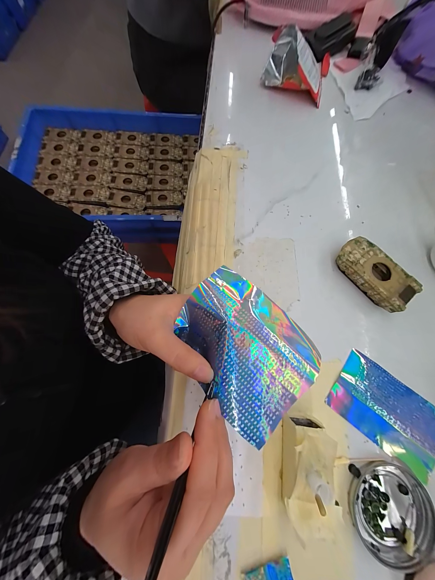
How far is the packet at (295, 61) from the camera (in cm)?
32.5
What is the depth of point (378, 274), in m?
0.232
